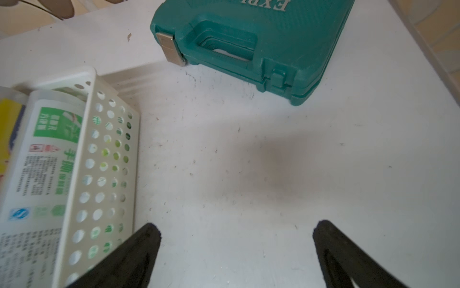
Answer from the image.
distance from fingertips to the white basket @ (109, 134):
172 millimetres.
